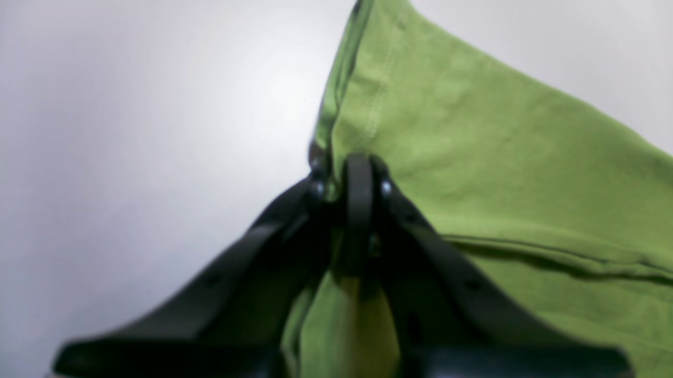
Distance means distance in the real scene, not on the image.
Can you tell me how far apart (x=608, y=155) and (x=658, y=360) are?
115 mm

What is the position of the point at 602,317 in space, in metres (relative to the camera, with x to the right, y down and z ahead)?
(0.136, 0.066, 0.147)

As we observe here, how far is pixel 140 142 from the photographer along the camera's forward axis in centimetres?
11.4

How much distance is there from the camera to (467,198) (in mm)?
145

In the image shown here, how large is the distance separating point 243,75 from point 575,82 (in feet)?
0.641

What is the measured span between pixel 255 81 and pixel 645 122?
0.246 metres

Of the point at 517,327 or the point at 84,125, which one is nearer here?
the point at 517,327

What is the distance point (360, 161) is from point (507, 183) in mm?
93

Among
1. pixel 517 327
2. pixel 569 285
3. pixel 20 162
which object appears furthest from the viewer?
pixel 569 285

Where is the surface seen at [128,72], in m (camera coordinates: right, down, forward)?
(-0.089, -0.050, 0.117)

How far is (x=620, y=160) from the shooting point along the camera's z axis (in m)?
0.172

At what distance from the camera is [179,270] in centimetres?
11.1

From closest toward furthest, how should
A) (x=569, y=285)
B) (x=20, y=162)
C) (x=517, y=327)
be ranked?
1. (x=517, y=327)
2. (x=20, y=162)
3. (x=569, y=285)

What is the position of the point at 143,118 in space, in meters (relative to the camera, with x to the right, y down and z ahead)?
(-0.081, -0.030, 0.116)

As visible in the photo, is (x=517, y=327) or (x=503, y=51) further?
(x=503, y=51)

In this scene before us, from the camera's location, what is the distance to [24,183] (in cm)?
10.3

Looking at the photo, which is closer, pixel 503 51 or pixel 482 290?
pixel 482 290

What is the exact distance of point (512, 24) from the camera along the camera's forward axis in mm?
170

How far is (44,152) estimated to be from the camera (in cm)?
10.6

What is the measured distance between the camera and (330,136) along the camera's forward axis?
12.8cm

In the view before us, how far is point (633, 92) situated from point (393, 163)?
186mm

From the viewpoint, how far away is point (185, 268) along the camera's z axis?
111 millimetres

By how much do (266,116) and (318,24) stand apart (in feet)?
0.181
